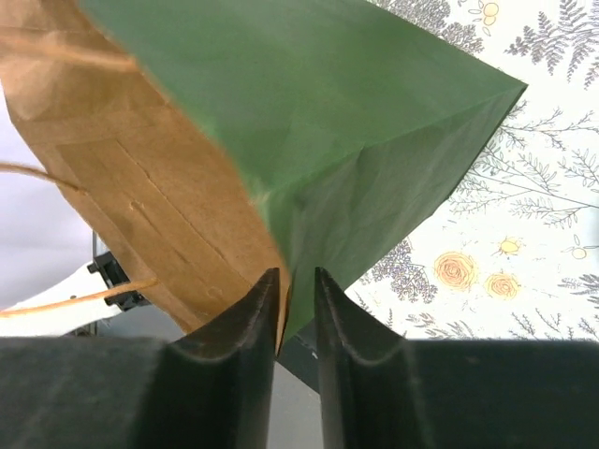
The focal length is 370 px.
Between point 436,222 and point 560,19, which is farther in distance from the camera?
point 436,222

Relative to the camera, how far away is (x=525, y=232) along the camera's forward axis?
308 mm

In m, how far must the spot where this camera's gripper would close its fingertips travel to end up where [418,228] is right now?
0.243

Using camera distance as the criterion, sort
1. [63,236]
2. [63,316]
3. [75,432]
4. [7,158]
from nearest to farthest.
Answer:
[75,432] < [63,316] < [7,158] < [63,236]

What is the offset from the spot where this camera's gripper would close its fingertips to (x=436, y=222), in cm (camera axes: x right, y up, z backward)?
(13.2, 2.5, -20.1)

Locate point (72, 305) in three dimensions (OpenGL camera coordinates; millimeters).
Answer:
(-270, -91, -433)

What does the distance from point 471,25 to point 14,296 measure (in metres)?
0.841

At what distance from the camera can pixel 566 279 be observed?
0.298m

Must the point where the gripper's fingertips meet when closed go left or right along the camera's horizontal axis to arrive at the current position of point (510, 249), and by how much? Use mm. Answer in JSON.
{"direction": "right", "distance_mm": 185}

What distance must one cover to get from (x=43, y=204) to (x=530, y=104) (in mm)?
751

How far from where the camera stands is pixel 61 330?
0.433 m

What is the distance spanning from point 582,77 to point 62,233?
32.20 inches

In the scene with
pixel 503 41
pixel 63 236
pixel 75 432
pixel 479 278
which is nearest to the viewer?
pixel 75 432

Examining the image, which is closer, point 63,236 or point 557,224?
point 557,224

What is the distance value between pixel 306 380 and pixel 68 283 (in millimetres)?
324

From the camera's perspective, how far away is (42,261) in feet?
2.316

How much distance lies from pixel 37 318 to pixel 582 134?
56.6cm

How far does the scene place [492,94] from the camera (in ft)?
0.773

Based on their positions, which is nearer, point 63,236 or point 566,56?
point 566,56

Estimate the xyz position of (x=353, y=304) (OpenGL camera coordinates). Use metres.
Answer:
(0.015, -0.021, -0.102)

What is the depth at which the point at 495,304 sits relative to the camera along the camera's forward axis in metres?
0.335

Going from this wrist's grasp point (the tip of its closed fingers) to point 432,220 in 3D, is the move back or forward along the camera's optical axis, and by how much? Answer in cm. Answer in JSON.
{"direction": "forward", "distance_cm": 20.2}

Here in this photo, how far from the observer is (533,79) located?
0.929ft

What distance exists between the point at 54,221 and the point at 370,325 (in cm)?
77.6

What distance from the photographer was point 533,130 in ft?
0.953

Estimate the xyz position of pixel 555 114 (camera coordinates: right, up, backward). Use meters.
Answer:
(0.197, 0.088, -0.280)

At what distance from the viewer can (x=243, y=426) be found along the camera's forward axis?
0.211 ft
